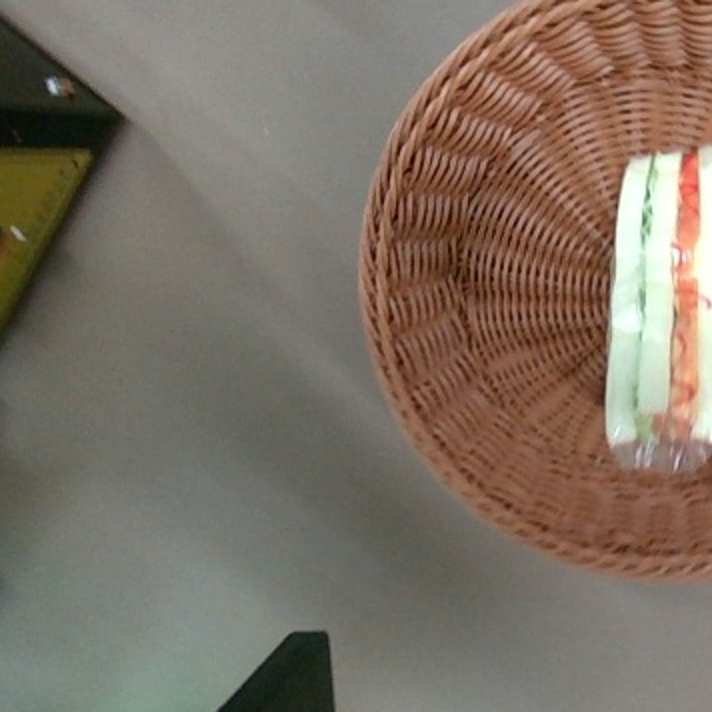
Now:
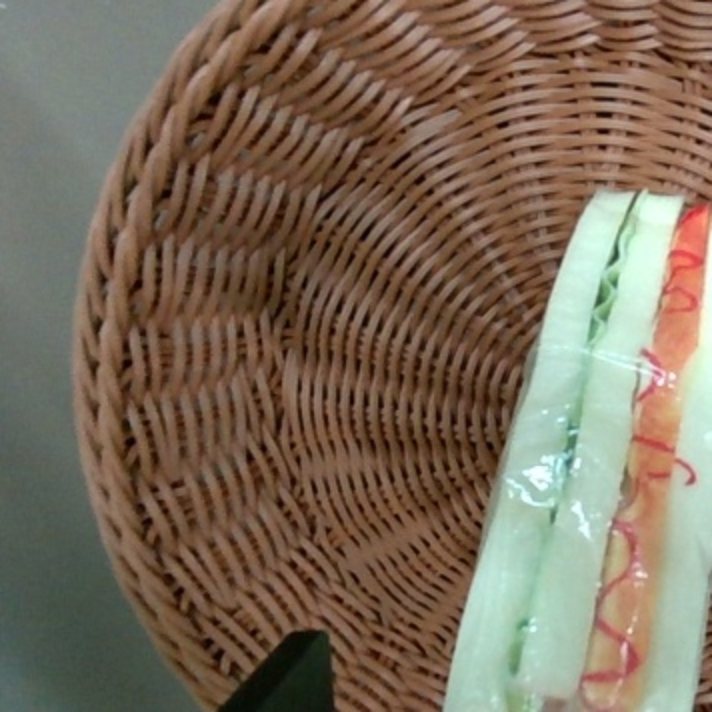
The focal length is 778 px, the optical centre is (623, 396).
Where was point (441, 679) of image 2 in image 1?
[597, 480]
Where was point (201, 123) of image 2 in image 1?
[407, 174]
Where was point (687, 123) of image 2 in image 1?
[676, 105]
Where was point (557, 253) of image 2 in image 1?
[614, 201]
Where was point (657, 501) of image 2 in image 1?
[692, 318]
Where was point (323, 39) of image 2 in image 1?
[461, 111]
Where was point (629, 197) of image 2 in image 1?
[649, 159]
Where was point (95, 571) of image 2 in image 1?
[377, 458]
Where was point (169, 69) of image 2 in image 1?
[386, 148]
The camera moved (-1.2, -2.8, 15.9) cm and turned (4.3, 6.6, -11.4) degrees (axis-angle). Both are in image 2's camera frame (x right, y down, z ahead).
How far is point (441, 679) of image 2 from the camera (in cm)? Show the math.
In image 1: (597, 480)
Lens distortion: small
Without the rotation = (597, 480) rotated by (-4.3, -6.6, 11.4) degrees = (484, 525)
Shift in y = 525 - 679 = -154 px
Pixels from centre = 525 - 396 = 129 px
Depth = (focal length * move down - pixels from centre * move ahead) / shift = (778 * (-2.8) - 129 * 15.9) / (-154) = (-2178.4 - 2051.1) / (-154) = -4229.5 / (-154) = 27.5 cm
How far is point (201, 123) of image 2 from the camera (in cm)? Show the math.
In image 1: (407, 174)
Lens distortion: small
Without the rotation = (407, 174) rotated by (-4.3, -6.6, 11.4) degrees = (357, 181)
Shift in x = 357 - 201 = 156 px
Pixels from centre = 357 - 623 = -266 px
Depth = (focal length * move right - pixels from centre * move ahead) / shift = (778 * (-1.2) - (-266) * 15.9) / 156 = (-933.6 - (-4229.4)) / 156 = 3295.8 / 156 = 21.1 cm
